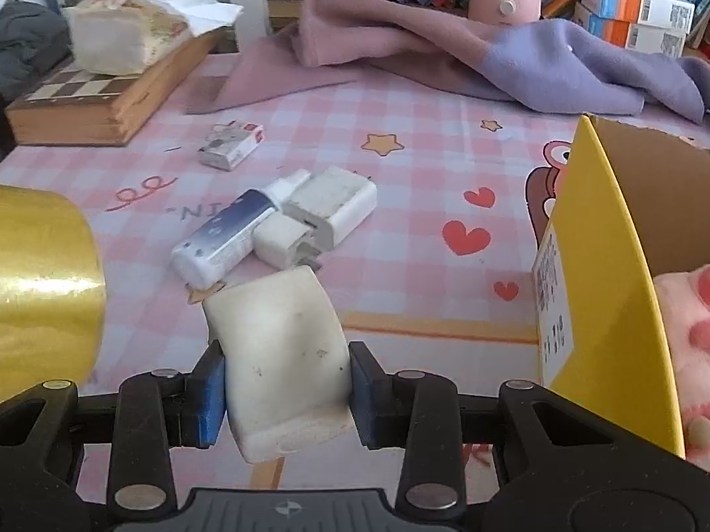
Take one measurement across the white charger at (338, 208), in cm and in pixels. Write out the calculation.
True span ≈ 4.6 cm
Edges: (310, 179), (356, 227)
Apparent span = sqrt((356 - 310)^2 + (227 - 179)^2) = 66 px
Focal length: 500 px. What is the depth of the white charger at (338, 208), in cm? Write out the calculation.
Depth = focal length * true span / apparent span = 500 * 4.6 / 66 = 34.8 cm
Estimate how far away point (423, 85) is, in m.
0.481
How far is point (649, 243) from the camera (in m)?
0.244
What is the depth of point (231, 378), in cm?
12.2
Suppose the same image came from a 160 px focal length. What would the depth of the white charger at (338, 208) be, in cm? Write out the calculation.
Depth = focal length * true span / apparent span = 160 * 4.6 / 66 = 11.2 cm
